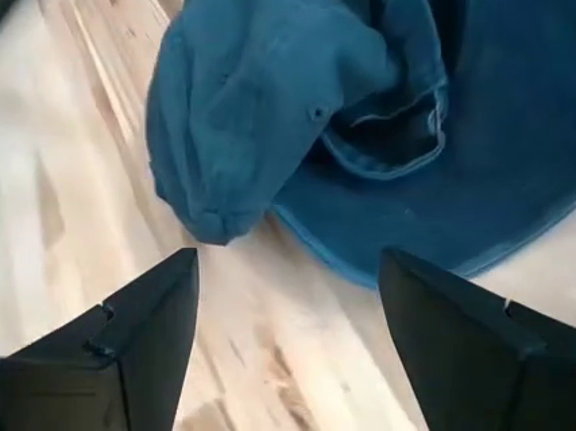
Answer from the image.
The fingertips would draw even with the crumpled hat at <355, 96> after a forward move of 105 millimeters.
In the wrist camera image, the vertical offset of the crumpled hat at <355, 96> from the gripper's pointing line is 26 millimeters up.
Lining my fingers up with the crumpled hat at <355, 96> takes a sideways move of 34 millimeters right.
